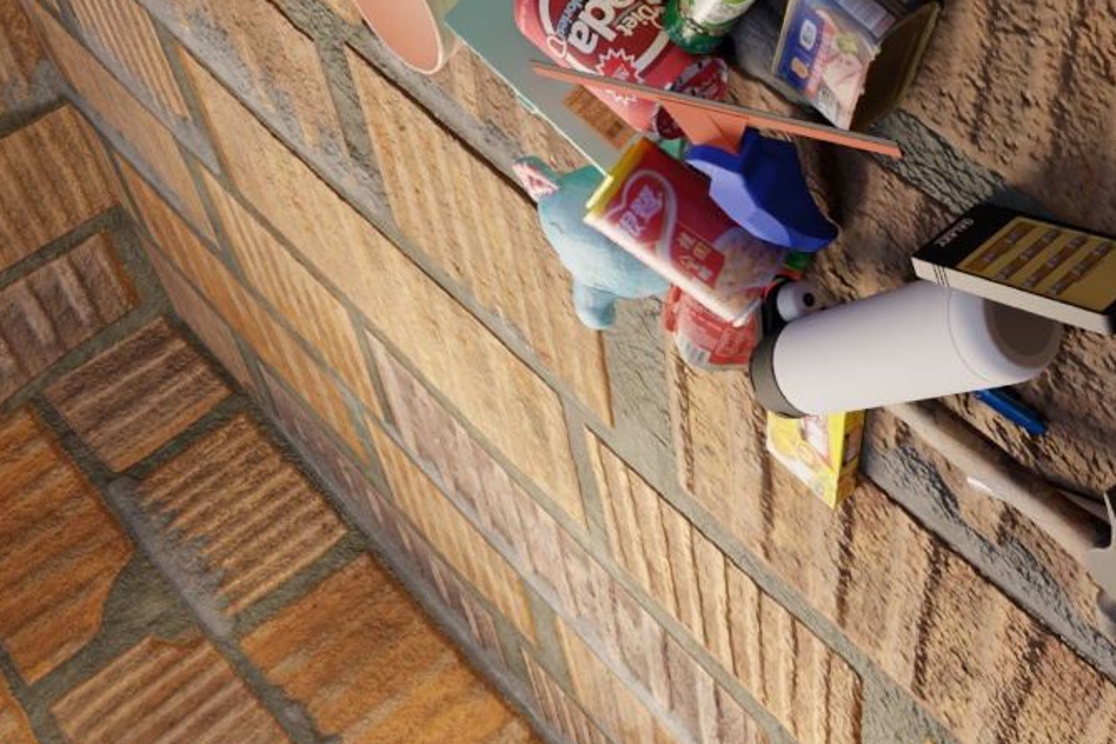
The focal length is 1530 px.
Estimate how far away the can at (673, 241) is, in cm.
97.6
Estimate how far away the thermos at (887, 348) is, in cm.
91.3
